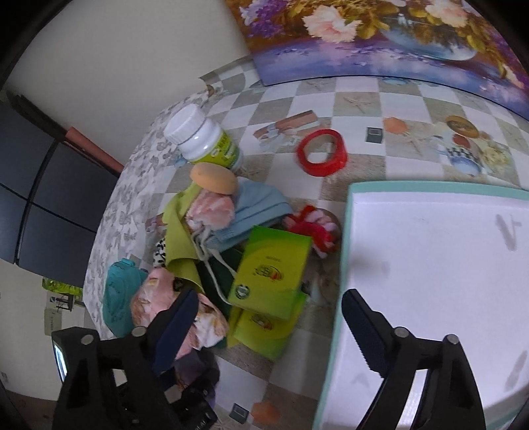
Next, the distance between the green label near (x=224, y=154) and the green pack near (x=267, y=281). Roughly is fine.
Roughly 16 centimeters in a straight line.

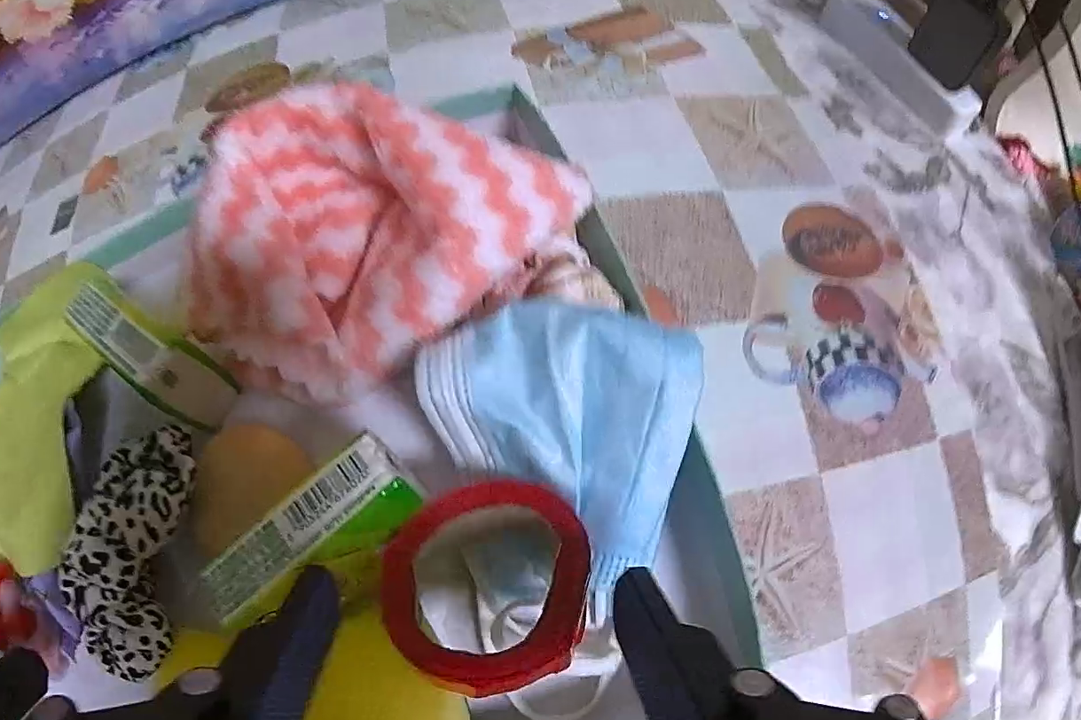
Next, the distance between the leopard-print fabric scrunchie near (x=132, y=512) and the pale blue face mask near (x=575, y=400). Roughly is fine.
Roughly 13 centimeters in a straight line.

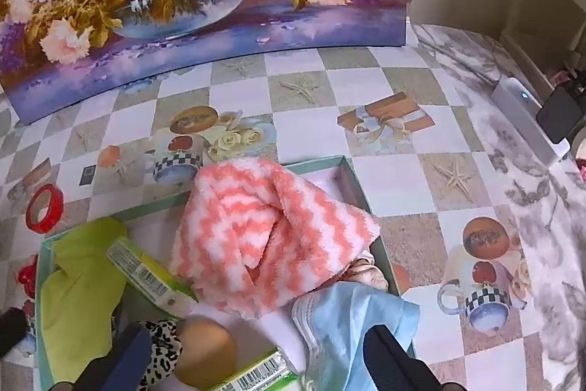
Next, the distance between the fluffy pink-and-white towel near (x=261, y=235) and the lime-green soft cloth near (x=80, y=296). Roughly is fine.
Roughly 15 centimeters in a straight line.

